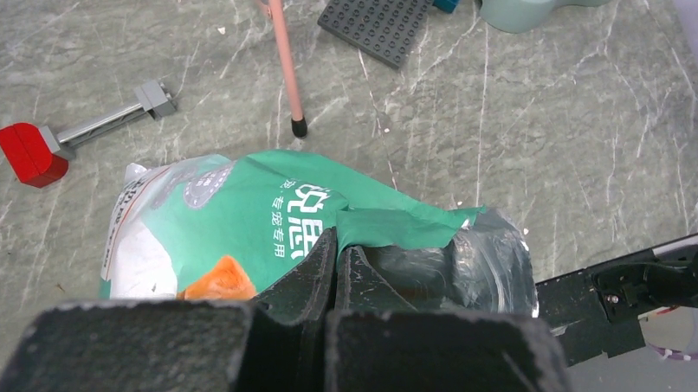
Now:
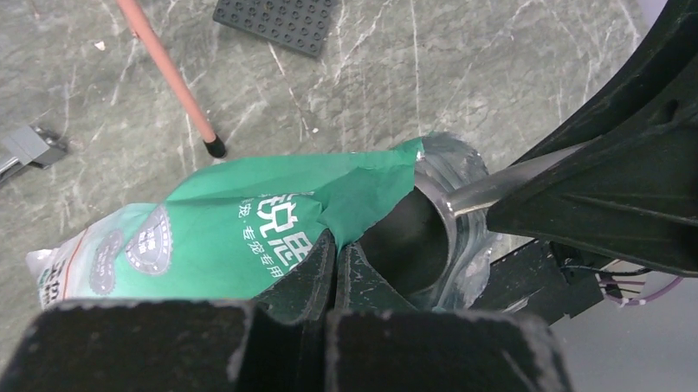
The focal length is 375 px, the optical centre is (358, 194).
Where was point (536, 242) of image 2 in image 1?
[579, 274]
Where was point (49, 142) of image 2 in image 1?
[168, 96]
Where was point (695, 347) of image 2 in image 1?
out of view
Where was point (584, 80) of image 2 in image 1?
[640, 130]
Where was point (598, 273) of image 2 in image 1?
[641, 318]
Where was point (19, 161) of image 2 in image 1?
[142, 107]
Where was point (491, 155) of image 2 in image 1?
[544, 182]
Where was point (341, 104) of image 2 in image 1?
[413, 112]
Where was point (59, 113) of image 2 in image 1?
[177, 78]
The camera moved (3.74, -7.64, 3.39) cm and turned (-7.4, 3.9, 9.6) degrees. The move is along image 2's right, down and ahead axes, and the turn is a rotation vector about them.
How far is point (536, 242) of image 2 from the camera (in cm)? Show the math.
Same point in image 1: (579, 274)
Lens distortion: small
Without the rotation = (579, 274) rotated by (7.4, -3.9, -9.6) degrees = (549, 189)
Shift in y = 189 − 242 = -53 px
Pixels from centre = 189 − 194 = -5 px
Depth = (focal length × move down − pixels from centre × move ahead) / shift = (375 × (-7.64) − (-5) × 3.39) / (-53) = (-2865 − (-16.95)) / (-53) = -2848.05 / (-53) = 53.7 cm
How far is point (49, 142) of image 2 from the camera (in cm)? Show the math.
Same point in image 1: (168, 96)
Lens distortion: small
Without the rotation = (168, 96) rotated by (7.4, -3.9, -9.6) degrees = (107, 76)
Shift in y = 76 − 142 = -66 px
Pixels from centre = 76 − 194 = -118 px
Depth = (focal length × move down − pixels from centre × move ahead) / shift = (375 × (-7.64) − (-118) × 3.39) / (-66) = (-2865 − (-400.02)) / (-66) = -2464.98 / (-66) = 37.3 cm
